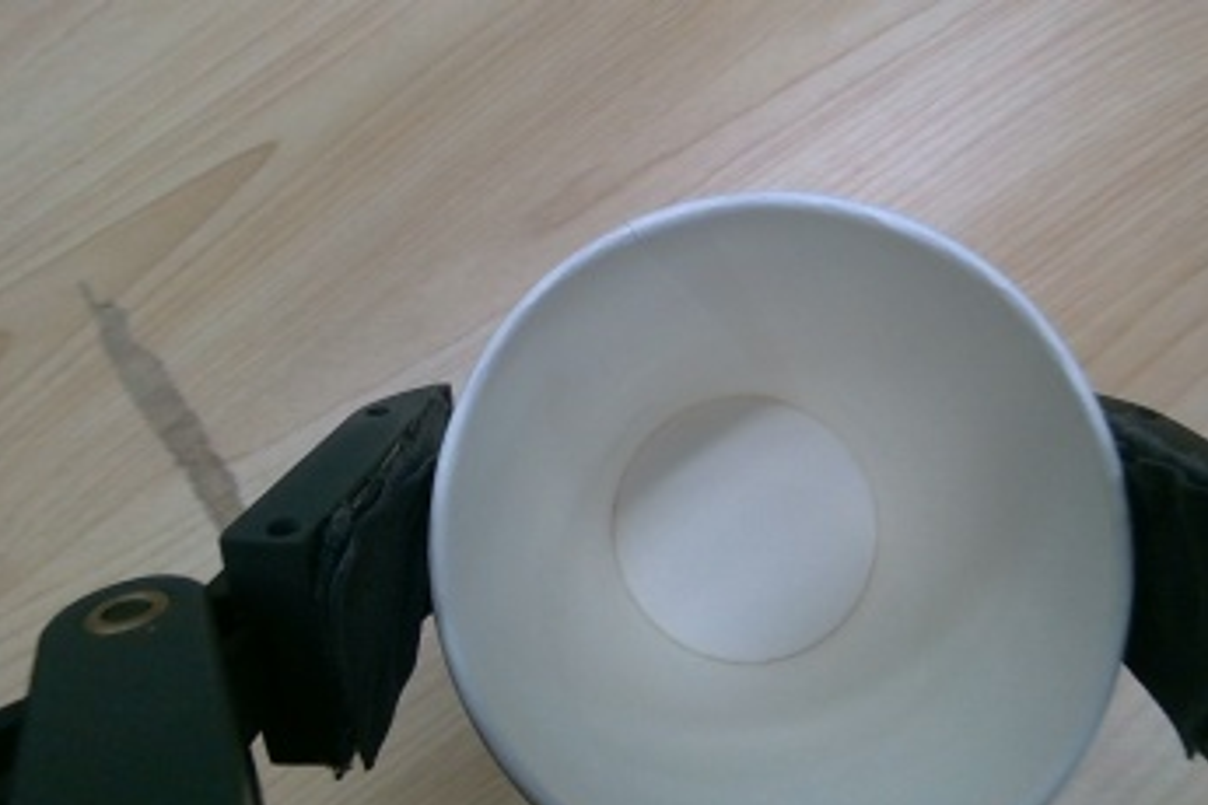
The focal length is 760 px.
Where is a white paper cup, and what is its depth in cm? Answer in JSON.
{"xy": [786, 586], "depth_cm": 14.6}
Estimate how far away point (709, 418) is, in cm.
15.3
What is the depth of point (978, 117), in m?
0.169
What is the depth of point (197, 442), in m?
0.162
